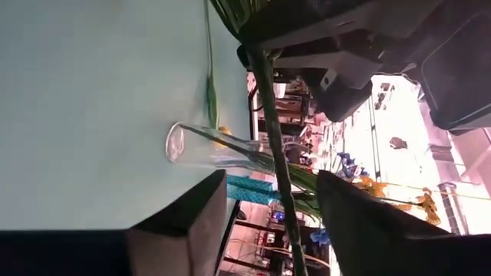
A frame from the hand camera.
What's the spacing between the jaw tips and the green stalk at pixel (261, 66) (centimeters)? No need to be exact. It's 5 centimeters.
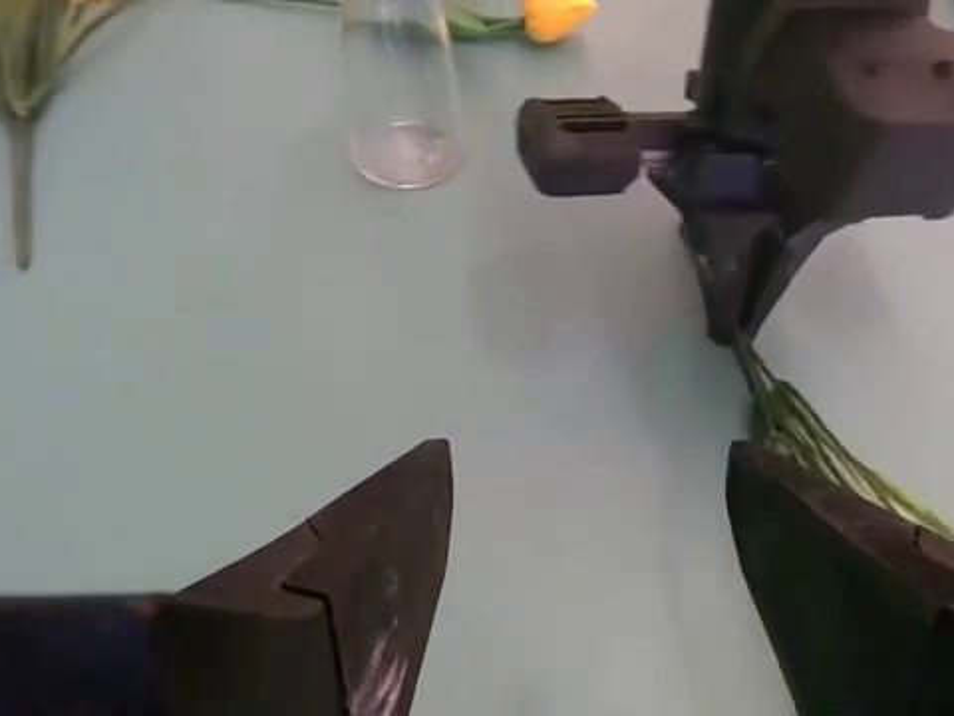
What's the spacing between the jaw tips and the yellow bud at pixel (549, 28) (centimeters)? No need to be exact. It's 36 centimeters.
